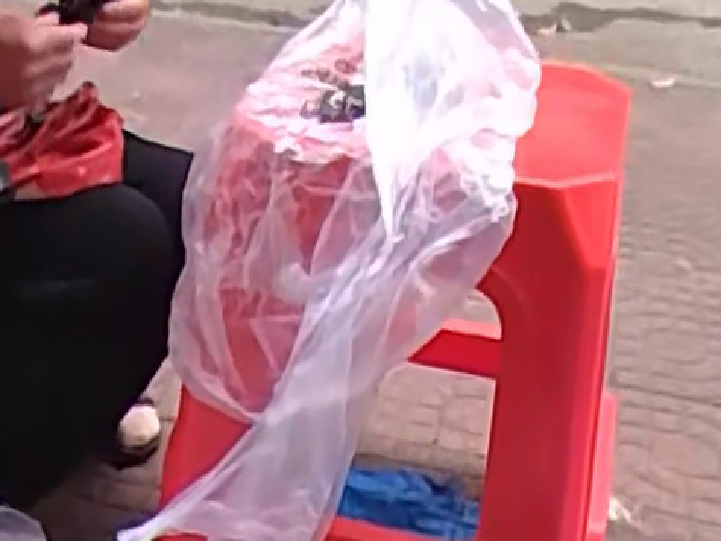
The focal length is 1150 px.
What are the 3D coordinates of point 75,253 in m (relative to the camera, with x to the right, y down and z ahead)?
(-0.239, -0.015, 0.957)

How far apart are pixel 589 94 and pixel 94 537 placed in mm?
658

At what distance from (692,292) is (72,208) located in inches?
45.56

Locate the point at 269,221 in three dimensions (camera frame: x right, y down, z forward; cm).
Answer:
(-6.8, -3.7, 85.6)

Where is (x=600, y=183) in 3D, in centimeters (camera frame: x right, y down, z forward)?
(17.4, -6.3, 85.1)

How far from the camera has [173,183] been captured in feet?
3.25

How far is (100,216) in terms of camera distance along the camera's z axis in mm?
952

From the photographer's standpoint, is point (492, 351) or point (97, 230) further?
point (492, 351)

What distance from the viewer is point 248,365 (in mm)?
919

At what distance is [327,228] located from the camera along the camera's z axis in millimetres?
854

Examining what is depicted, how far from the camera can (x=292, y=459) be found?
82.5 centimetres

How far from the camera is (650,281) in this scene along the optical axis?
71.54 inches

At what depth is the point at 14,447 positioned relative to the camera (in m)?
1.37

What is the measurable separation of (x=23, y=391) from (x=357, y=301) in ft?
2.21

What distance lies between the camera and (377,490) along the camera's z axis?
121.3 cm

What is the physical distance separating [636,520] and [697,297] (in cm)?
60.6

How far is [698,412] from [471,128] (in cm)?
78.8

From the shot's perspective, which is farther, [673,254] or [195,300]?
[673,254]

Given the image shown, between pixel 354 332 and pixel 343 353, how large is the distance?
1.9 centimetres

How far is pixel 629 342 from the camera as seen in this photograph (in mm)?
1651

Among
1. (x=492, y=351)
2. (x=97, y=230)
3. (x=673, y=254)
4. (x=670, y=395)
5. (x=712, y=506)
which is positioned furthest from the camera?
(x=673, y=254)

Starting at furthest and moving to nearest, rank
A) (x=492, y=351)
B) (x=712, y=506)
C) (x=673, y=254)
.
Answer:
(x=673, y=254)
(x=712, y=506)
(x=492, y=351)

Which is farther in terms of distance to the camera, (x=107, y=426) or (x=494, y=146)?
(x=107, y=426)
